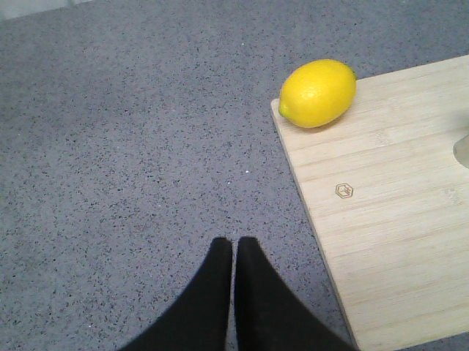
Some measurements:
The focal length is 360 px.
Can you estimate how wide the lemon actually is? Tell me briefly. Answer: The lemon is approximately 7.6 cm in width.
